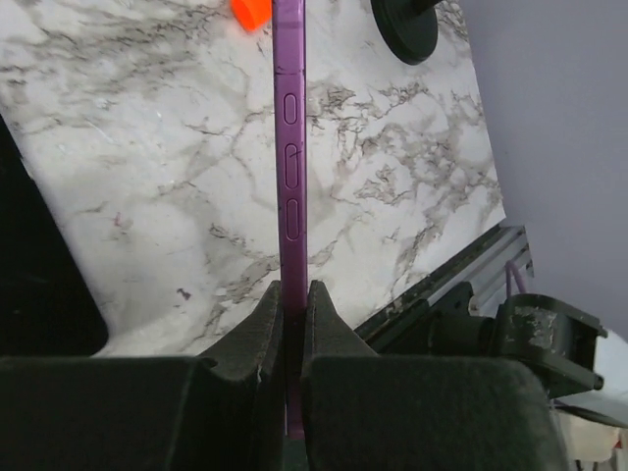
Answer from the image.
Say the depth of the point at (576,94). 52 cm.
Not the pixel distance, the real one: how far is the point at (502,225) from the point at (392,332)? 37 cm.
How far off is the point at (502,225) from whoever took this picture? 64 cm.
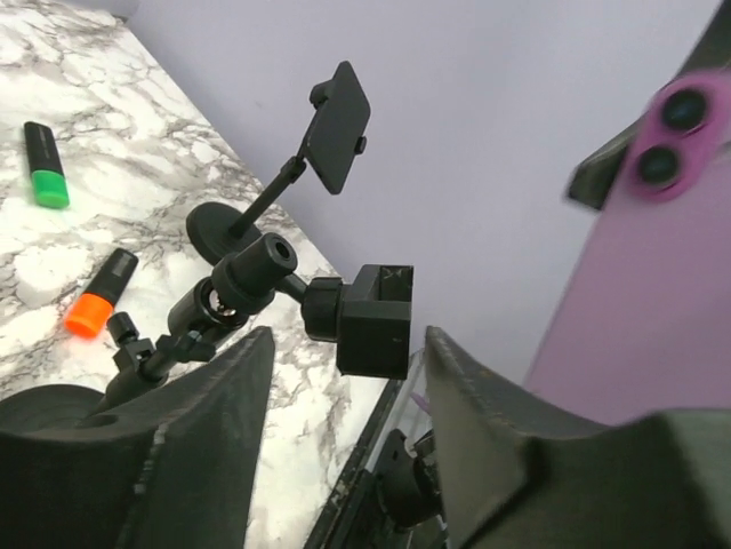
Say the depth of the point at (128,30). 71 cm.
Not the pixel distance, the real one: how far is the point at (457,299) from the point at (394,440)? 26 cm.
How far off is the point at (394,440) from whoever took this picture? 58 cm.
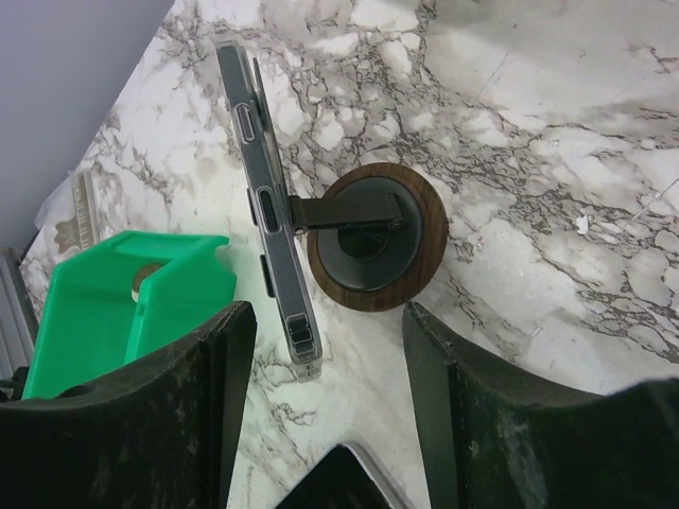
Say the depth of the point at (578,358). 19 cm.
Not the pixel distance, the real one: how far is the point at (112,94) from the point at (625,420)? 61 cm.
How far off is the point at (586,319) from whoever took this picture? 20 cm.
